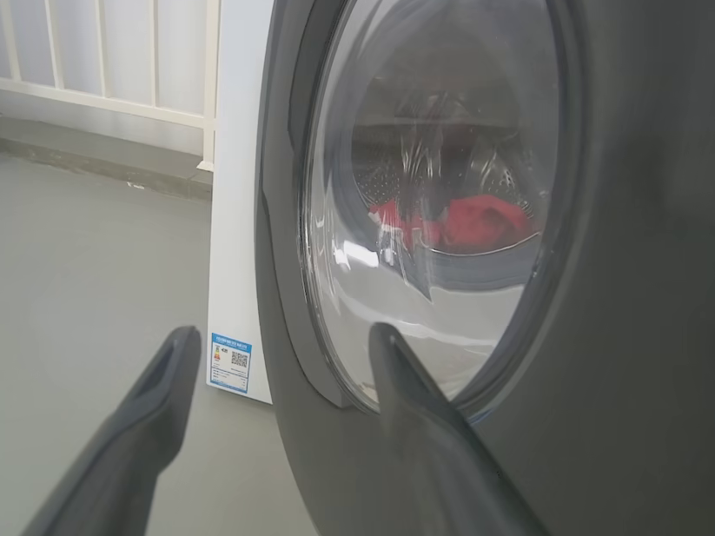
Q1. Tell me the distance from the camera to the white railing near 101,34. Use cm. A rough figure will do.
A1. 103 centimeters.

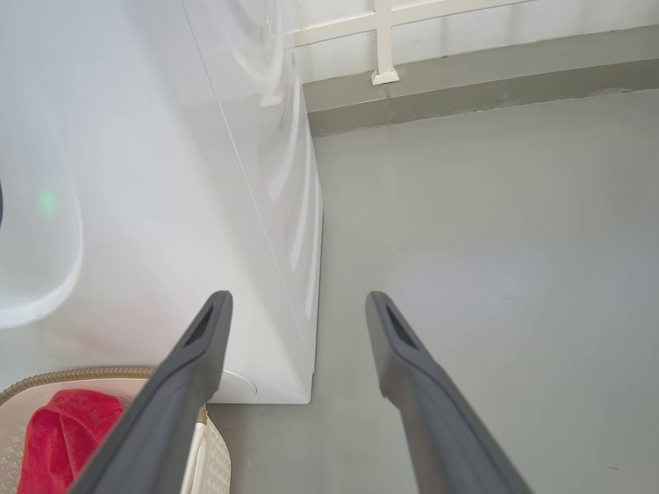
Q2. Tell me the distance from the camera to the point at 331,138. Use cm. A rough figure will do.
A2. 89 centimeters.

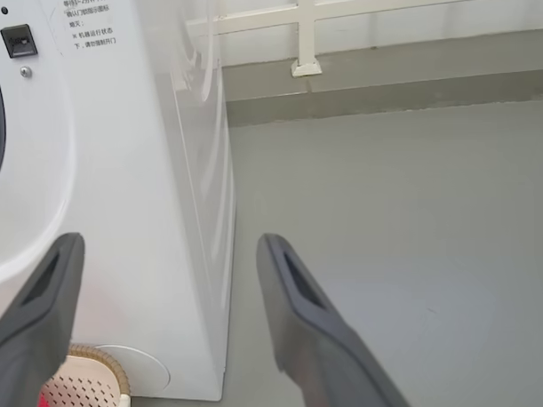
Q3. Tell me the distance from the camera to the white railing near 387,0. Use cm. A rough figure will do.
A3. 105 centimeters.

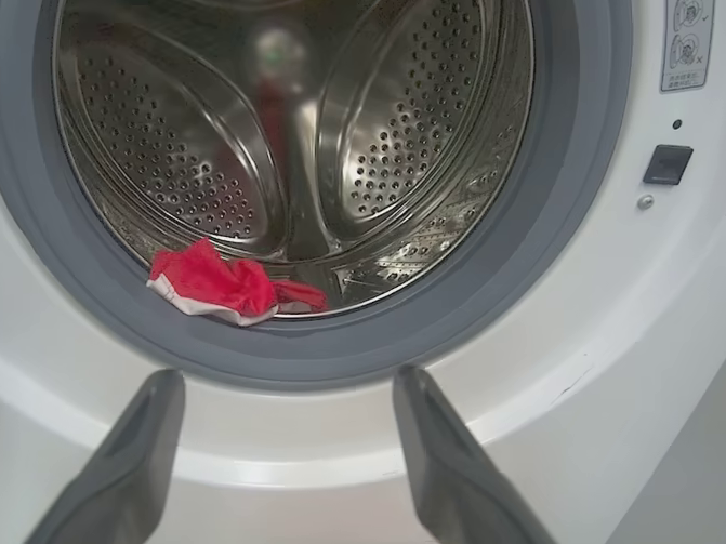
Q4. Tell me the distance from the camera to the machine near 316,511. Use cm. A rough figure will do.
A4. 40 centimeters.

